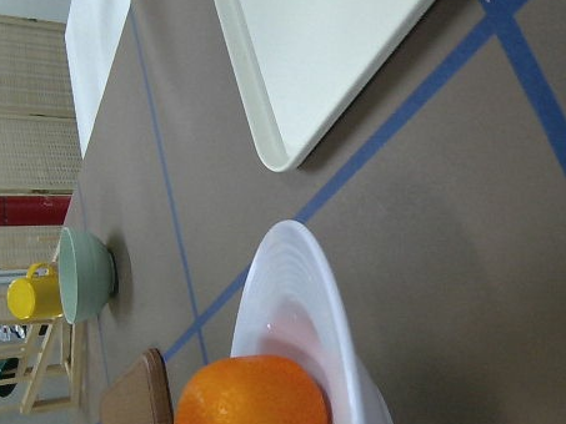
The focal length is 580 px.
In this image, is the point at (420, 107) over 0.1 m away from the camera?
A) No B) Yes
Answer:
B) Yes
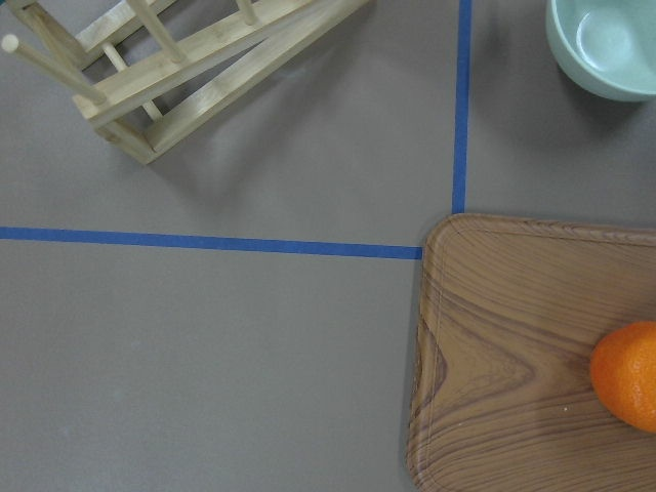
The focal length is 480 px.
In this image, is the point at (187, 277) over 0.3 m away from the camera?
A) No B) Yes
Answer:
B) Yes
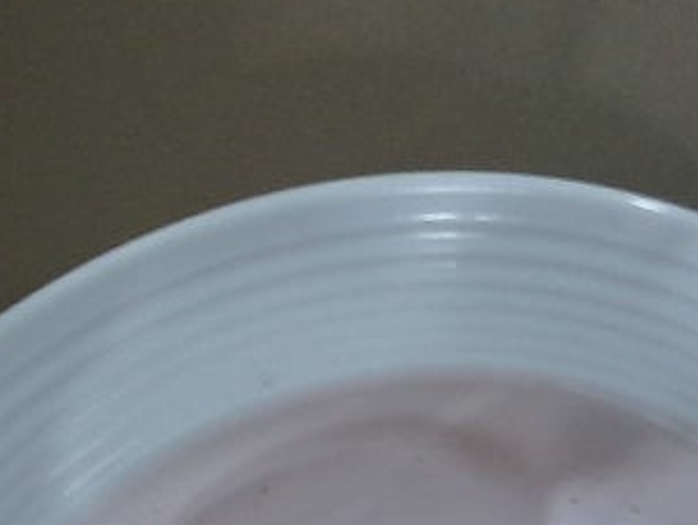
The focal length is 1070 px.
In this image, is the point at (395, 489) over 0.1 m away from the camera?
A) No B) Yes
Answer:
B) Yes
